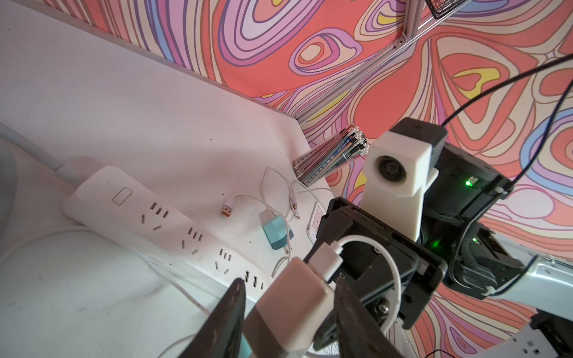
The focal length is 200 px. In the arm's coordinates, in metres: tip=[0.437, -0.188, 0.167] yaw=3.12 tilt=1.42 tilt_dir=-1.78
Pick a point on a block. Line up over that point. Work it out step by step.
Block: pixel (294, 306)
Spot straight below the gripper: (257, 299)
Error right in the picture ≈ 0.011 m
Error up in the picture ≈ -0.003 m
Picture right, in the arm's axes = (cos(yaw), sin(yaw)) = (cos(3.12), sin(3.12)) = (-1.000, 0.022)
Picture up, in the arm's axes = (-sin(yaw), cos(yaw)) = (-0.022, -1.000)
Move = error right · picture right + error up · picture up = 0.011 · (-1.000, 0.022) + (-0.003) · (-0.022, -1.000) = (-0.011, 0.003) m
New position = tip + move = (0.437, -0.188) + (-0.011, 0.003) = (0.426, -0.185) m
Length of the move = √((-0.011)² + 0.003²) = 0.011 m
Lined up before moving (within 0.02 m)? 0.011 < 0.02, so yes
